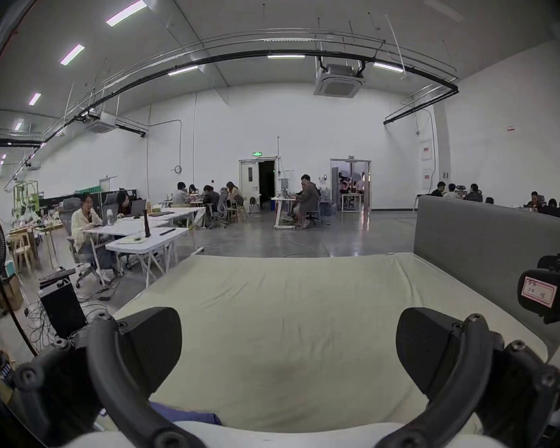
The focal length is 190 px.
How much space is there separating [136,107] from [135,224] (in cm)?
913.7

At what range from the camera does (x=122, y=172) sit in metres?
7.201

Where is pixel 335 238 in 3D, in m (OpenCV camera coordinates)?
(1.173, 0.317, 3.952)

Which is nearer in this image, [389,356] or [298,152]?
[389,356]

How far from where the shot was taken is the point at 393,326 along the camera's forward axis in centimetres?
64.7

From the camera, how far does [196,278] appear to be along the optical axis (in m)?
1.165

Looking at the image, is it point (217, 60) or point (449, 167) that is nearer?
point (217, 60)

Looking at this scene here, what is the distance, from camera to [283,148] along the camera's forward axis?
6.853 metres

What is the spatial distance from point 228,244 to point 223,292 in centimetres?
268.8

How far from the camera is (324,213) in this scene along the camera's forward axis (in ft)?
20.733

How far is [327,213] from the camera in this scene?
6308mm

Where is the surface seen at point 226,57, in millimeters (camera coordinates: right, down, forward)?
(-1089, -3253, 2708)

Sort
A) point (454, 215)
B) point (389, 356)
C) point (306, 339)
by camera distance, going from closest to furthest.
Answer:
point (389, 356), point (306, 339), point (454, 215)

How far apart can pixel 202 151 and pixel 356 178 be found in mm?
6341

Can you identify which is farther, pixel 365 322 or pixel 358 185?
pixel 358 185

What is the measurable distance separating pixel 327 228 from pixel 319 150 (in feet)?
11.812

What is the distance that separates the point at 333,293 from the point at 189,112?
28.476 feet

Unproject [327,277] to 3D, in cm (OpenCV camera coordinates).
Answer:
(30.1, 34.4, 116.7)

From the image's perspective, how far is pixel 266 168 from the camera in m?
7.169

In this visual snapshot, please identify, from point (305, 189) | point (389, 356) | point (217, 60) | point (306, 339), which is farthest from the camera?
point (305, 189)

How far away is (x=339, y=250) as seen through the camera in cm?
325.7

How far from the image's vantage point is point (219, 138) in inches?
269.55

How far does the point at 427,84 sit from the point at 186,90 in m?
9.807
